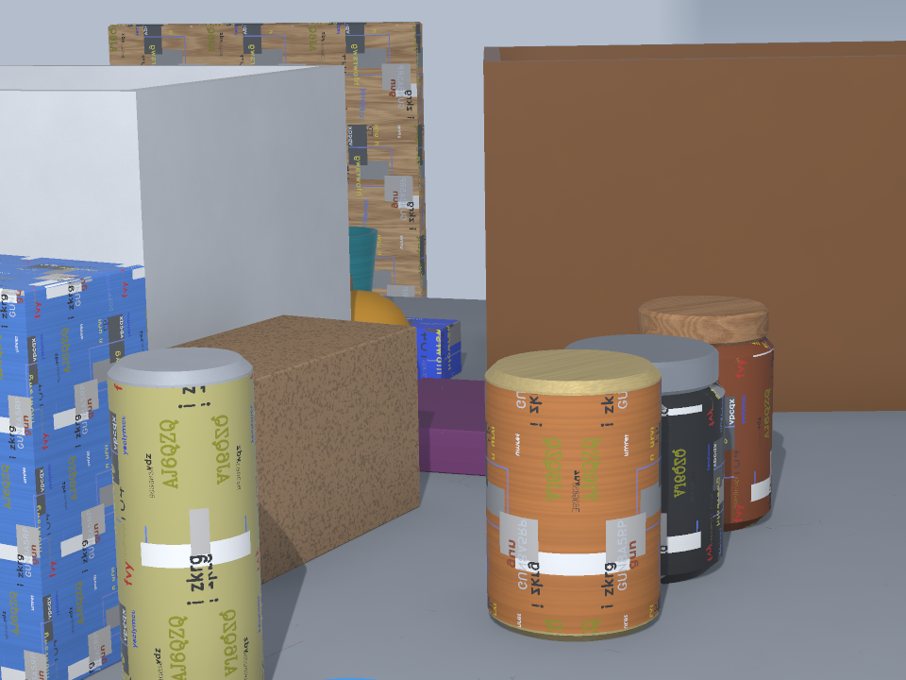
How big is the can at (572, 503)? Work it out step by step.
Physical span: about 12.4 cm
Endpoints: (572, 349), (572, 640)
Span in pixels = 640 - 349 = 291 px
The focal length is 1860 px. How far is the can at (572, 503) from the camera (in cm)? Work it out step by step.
Depth = focal length * physical span / span in pixels = 1860 * 12.4 / 291 = 79.3 cm
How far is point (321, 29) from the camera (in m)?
3.431
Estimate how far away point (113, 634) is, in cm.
74.9
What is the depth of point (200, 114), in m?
0.938
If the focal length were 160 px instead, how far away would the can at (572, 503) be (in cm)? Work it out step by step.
Depth = focal length * physical span / span in pixels = 160 * 12.4 / 291 = 6.8 cm
